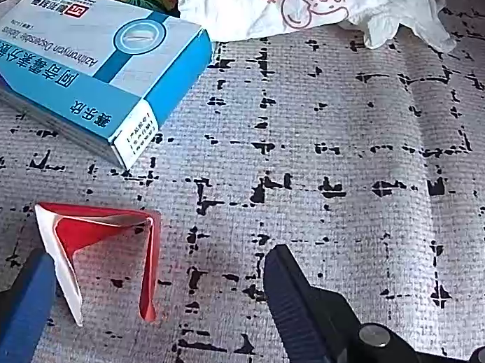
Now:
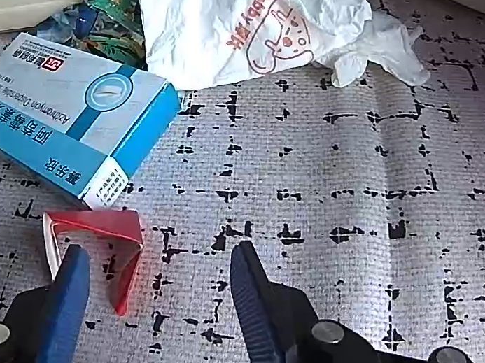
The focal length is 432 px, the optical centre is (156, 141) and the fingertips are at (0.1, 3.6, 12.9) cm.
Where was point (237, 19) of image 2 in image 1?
out of view
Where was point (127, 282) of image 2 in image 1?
[158, 236]
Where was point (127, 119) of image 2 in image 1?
[161, 62]
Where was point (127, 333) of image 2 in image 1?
[159, 291]
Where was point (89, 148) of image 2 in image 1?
[120, 90]
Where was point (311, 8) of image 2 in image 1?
out of view
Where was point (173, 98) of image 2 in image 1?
[207, 46]
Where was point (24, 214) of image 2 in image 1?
[40, 165]
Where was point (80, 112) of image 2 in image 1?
[109, 56]
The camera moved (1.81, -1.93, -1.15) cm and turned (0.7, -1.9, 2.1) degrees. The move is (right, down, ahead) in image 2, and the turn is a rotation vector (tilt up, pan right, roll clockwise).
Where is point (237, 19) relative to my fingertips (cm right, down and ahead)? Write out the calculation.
Same point in image 1: out of view, so can't triangulate
Estimated depth ≈ 18.3 cm
Right of the camera ≈ 3.6 cm
Down from the camera ≈ -5.4 cm
From the fingertips = (right, down, depth) − fingertips = (3.6, -5.4, 18.3) − (0.1, 3.6, 12.9) = (3.5, -9.0, 5.4) cm
Is that point where the fingertips would close? no
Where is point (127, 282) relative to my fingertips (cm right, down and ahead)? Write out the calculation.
Same point in image 1: (158, 236)
Lens distortion: small
With the camera's turn undone = (158, 236) rotated by (-0.7, 1.9, -2.1) degrees = (176, 241)
Parallax in x = 176 − 127 = 49 px
Pixels from centre = 176 − 156 = 20 px
Depth = (focal length × move right − pixels from centre × move ahead) ÷ parallax = (432 × 1.81 − 20 × (-1.15)) ÷ 49 = (781.92 − (-23)) ÷ 49 = 804.92 ÷ 49 = 16.4 cm
Right of the camera ≈ -1.2 cm
Down from the camera ≈ 5.6 cm
From the fingertips = (right, down, depth) − fingertips = (-1.2, 5.6, 16.4) − (0.1, 3.6, 12.9) = (-1.3, 2.0, 3.5) cm
Is that point where the fingertips would close? no
